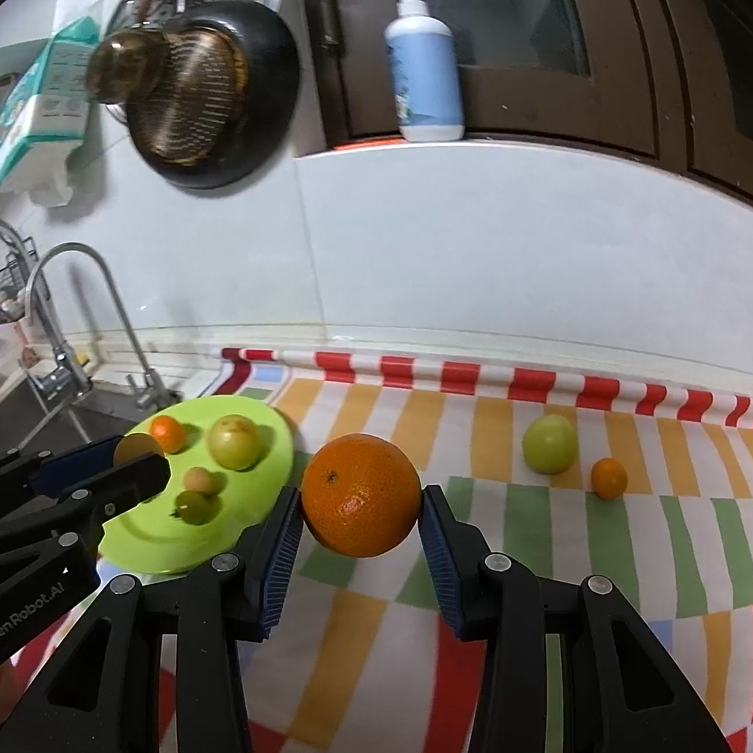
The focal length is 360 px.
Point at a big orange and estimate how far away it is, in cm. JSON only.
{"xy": [361, 502], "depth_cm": 10.2}
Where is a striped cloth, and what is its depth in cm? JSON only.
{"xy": [529, 539], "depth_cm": 22.2}
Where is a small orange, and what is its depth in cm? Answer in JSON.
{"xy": [608, 478], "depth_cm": 22.4}
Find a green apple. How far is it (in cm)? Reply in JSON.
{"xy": [549, 443], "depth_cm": 25.2}
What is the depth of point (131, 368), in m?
0.53
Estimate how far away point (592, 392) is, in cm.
30.3
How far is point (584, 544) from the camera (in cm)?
20.8
